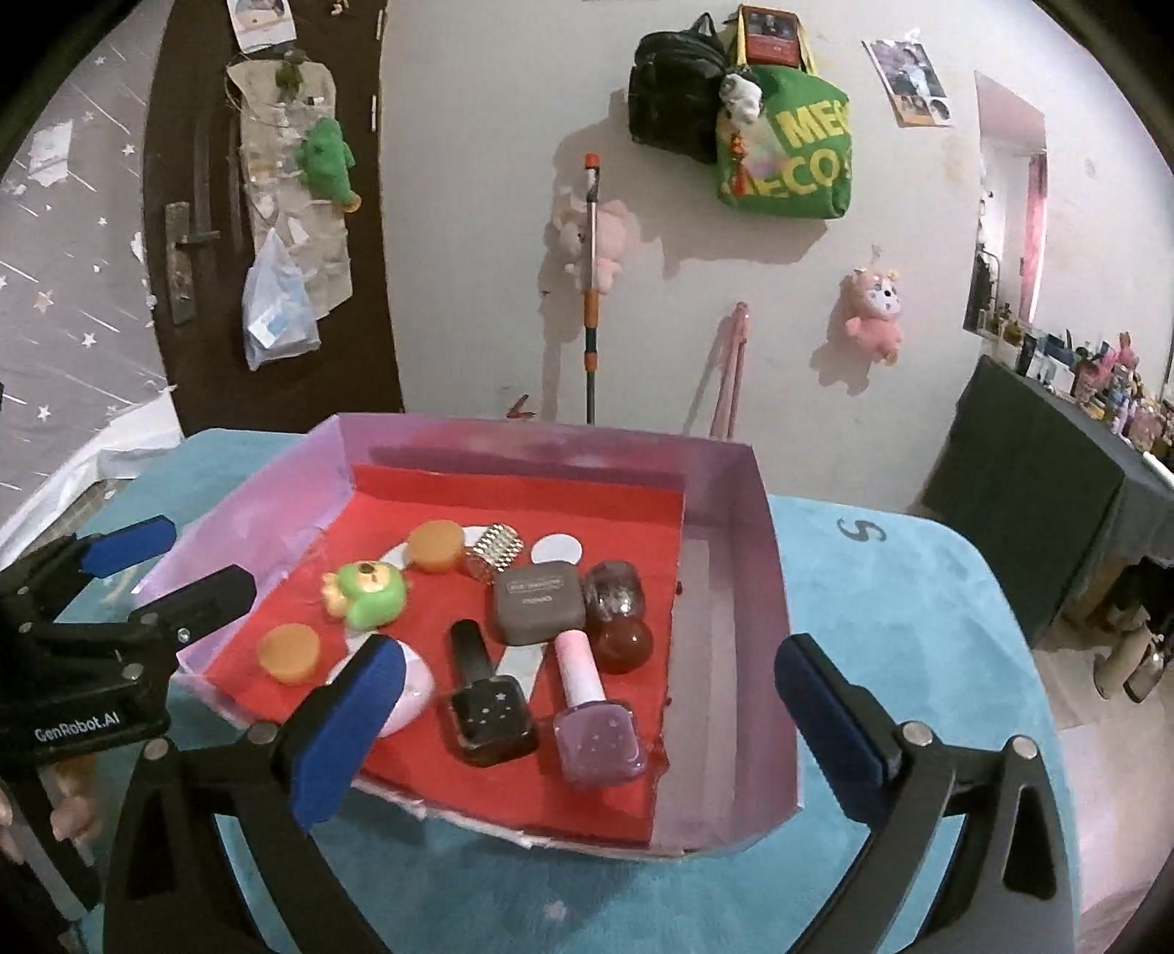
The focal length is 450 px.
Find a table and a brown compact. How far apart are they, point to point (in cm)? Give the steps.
Table: pixel (917, 624), depth ≈ 22.5 cm
Brown compact: pixel (539, 598), depth ≈ 23.0 cm
Offset across the image ≈ 23.8 cm
Depth offset = 23.0 − 22.5 = 0.5 cm
Straight-line distance = √(offset across the image² + depth offset²) = √(23.8² + 0.5²) = 23.8 cm
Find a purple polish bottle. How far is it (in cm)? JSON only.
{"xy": [598, 737], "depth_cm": 16.4}
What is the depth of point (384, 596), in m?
0.218
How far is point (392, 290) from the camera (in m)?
1.208
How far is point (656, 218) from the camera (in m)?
0.958
